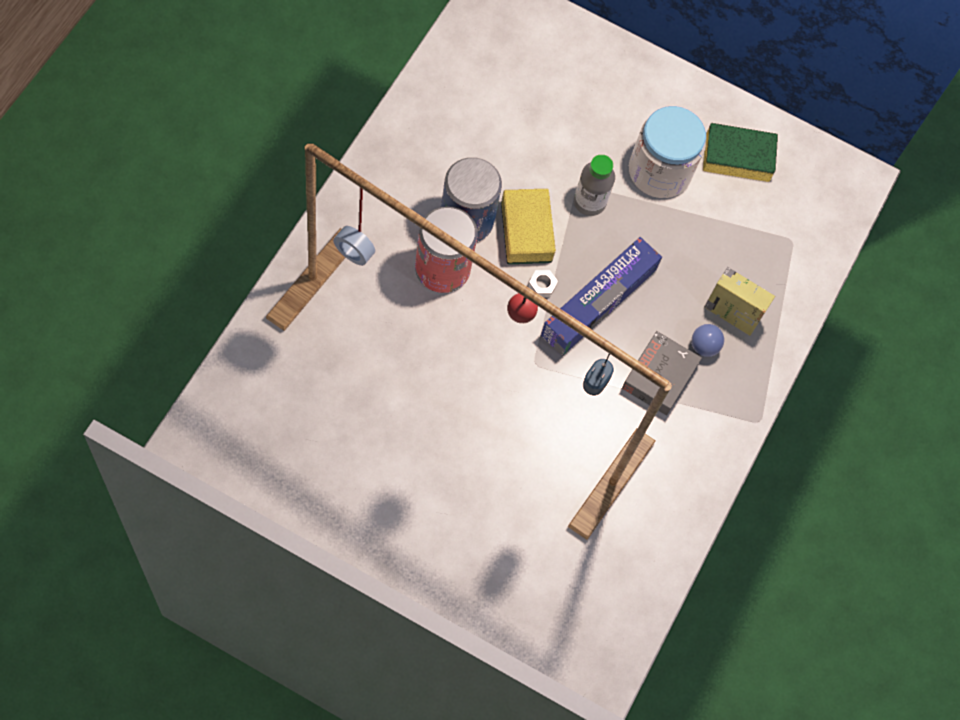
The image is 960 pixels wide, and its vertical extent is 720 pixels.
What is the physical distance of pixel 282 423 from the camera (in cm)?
196.3

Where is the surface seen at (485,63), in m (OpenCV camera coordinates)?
(0.008, -0.417, 2.190)

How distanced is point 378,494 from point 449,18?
0.713m

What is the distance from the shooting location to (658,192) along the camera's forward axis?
6.937 feet

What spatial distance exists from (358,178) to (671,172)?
20.76 inches

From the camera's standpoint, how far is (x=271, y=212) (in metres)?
2.850

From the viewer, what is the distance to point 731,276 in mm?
2011

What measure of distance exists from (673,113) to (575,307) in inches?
11.61

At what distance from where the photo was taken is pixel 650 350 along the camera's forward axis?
2017mm

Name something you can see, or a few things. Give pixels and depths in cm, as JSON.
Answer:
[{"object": "ball", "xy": [707, 340], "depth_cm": 201.4}, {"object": "can", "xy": [440, 258], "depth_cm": 195.4}]

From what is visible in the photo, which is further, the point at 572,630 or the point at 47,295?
the point at 47,295

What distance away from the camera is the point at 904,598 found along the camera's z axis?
268.1 cm

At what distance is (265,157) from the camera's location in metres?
2.892

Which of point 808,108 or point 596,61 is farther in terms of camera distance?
point 808,108

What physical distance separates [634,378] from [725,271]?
0.599 feet

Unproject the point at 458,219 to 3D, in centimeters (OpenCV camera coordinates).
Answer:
(-2.7, -17.8, 197.0)

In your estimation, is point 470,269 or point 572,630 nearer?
point 572,630

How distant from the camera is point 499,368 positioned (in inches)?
79.43
